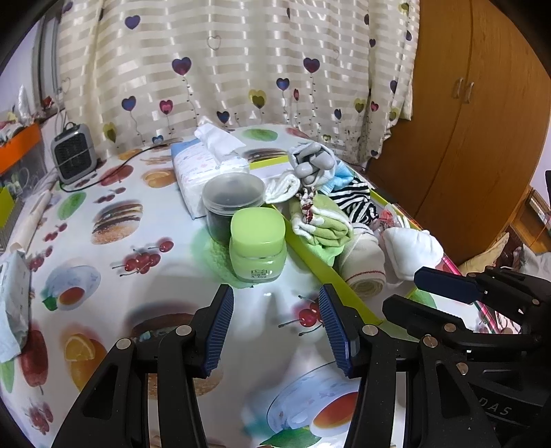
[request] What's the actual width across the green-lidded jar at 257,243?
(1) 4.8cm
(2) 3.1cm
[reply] 1
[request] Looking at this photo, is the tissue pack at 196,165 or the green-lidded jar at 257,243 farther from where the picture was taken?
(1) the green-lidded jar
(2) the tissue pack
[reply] 2
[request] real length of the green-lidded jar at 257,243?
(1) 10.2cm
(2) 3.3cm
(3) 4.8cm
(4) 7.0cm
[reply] 4
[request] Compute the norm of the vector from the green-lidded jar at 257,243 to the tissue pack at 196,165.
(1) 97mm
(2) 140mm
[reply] 2
